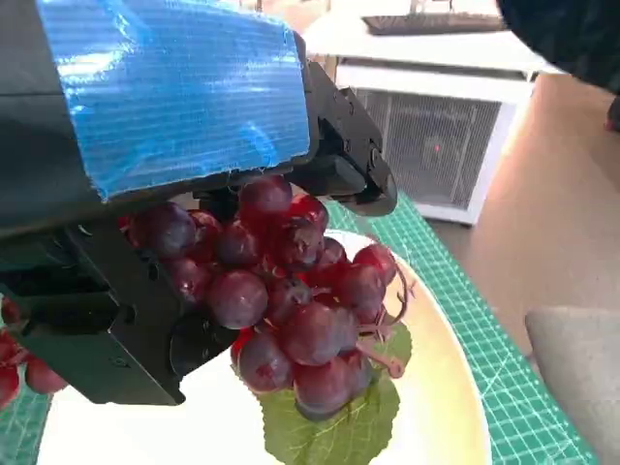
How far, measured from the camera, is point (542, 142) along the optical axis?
2354 millimetres

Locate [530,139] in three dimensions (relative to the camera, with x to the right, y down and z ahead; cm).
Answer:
(141.0, -60.4, 239.4)

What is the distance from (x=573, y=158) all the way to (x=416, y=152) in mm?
1301

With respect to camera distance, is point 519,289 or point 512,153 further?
point 512,153

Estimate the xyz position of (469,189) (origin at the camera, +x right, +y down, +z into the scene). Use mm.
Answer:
(682, -193, 1604)

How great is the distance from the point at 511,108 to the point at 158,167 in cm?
159.4

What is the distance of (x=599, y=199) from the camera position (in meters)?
1.847

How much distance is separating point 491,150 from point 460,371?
4.800 ft

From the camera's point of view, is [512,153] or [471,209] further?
[512,153]

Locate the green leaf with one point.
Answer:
(334, 425)

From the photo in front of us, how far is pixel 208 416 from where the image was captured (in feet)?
0.823

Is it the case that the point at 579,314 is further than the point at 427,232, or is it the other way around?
the point at 579,314

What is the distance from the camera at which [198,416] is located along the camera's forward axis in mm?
251

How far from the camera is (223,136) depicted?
6.6cm

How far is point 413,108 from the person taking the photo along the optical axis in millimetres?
1410

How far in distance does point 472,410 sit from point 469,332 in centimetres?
10.8

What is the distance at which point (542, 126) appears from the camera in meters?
2.562

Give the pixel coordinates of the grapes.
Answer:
[287,291]

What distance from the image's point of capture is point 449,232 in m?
1.649
